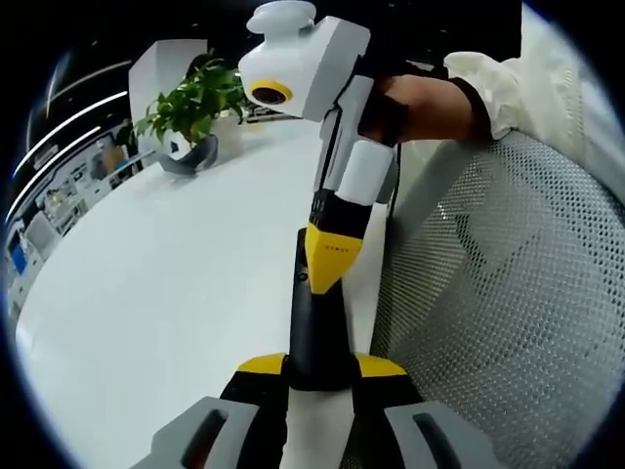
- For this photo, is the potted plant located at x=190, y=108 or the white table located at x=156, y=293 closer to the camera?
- That's the white table.
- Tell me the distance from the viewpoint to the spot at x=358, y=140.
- The spot at x=358, y=140 sits about 8.0 cm away.
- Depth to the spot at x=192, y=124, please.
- Roughly 40.7 cm from the viewpoint.
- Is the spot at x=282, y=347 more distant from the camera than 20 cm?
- nope
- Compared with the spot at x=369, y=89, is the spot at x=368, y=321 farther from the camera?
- yep
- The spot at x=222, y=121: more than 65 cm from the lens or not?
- nope
